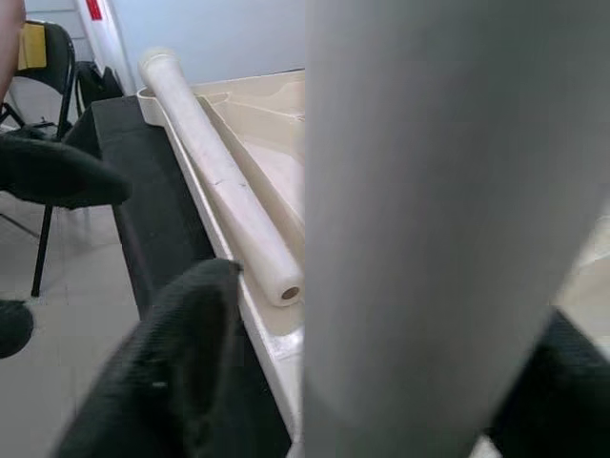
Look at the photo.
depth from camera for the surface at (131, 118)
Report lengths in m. 0.443
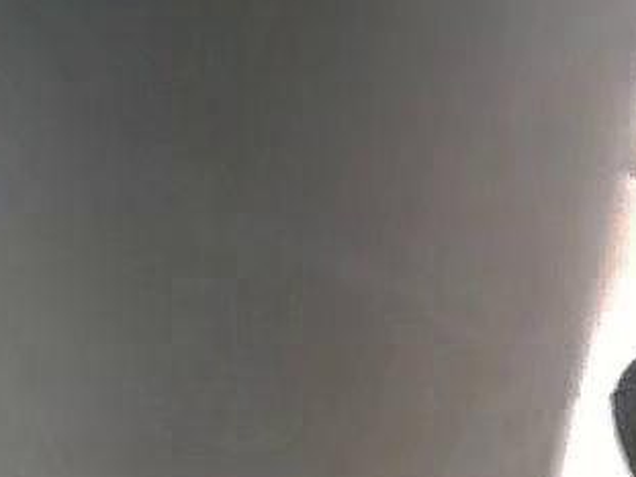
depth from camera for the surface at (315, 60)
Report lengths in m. 0.039
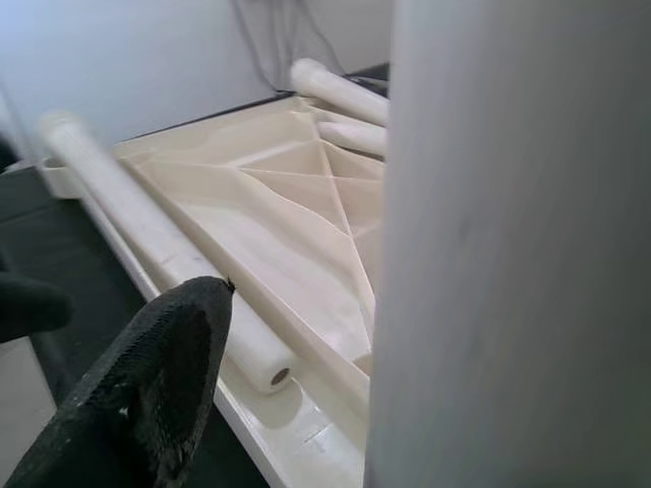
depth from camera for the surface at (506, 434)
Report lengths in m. 0.062
